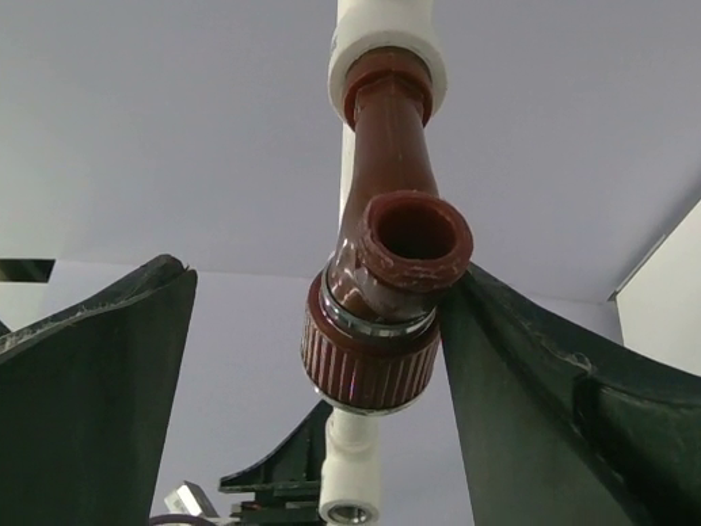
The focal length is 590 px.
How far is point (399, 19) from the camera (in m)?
0.183
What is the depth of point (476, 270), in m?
0.130
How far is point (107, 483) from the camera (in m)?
0.092
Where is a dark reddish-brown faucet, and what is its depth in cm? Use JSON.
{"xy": [404, 247], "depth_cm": 11.9}
